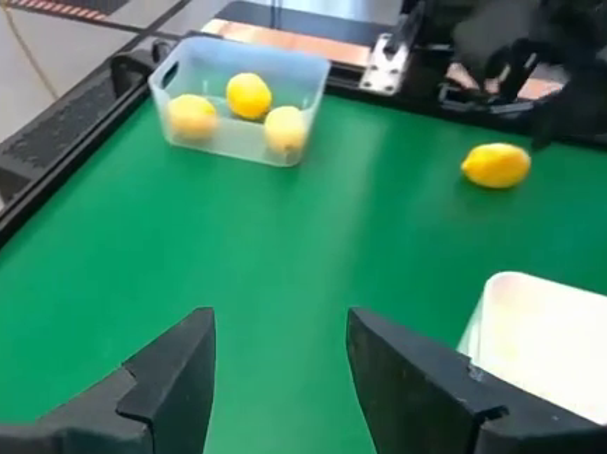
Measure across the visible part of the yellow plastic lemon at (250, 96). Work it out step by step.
Physical size ≈ 5.8 cm
Endpoints: (226, 96), (271, 96)
Apparent size = 271 - 226 = 45 px
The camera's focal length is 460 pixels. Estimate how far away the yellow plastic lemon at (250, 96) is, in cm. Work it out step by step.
Depth = focal length · physical size / apparent size = 460 · 5.8 / 45 = 59.3 cm
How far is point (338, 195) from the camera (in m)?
0.523
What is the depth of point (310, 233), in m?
0.482
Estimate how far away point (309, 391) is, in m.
0.367
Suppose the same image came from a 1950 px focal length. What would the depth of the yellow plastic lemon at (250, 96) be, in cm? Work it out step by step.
Depth = focal length · physical size / apparent size = 1950 · 5.8 / 45 = 251.3 cm
